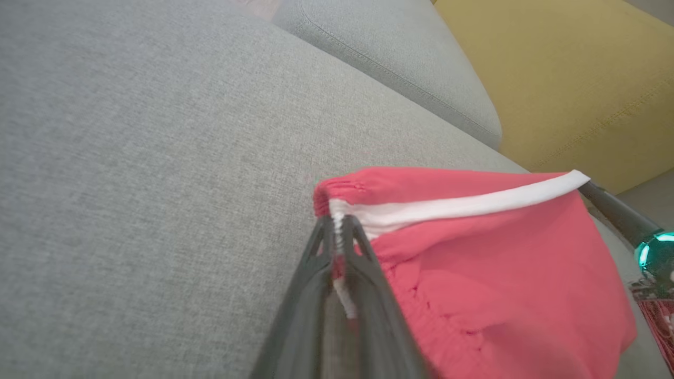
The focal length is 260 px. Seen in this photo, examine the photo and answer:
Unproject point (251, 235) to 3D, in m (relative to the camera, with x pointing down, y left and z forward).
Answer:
(0.017, 0.041, 0.125)

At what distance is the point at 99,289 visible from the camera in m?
0.09

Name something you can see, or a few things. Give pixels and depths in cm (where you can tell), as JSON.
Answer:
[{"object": "mustard-yellow cushion", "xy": [568, 78], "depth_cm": 55.6}, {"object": "garment", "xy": [490, 253]}]

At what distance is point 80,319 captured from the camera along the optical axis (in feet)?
0.27

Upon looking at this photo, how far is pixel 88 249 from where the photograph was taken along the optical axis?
94 millimetres

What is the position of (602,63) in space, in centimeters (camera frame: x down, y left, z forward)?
(-28.7, -55.6, 50.3)

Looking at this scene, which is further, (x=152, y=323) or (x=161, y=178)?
(x=161, y=178)

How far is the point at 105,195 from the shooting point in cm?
10.6

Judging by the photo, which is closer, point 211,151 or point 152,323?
point 152,323

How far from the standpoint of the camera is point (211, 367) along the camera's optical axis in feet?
0.31

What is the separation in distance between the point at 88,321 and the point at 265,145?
115mm

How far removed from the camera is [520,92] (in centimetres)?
65.6

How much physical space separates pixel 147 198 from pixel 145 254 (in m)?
0.03

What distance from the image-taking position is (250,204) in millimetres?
133

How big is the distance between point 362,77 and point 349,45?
18.7cm

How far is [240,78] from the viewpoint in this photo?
184mm

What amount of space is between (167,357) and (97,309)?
30mm

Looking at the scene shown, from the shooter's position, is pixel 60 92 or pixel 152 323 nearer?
pixel 152 323
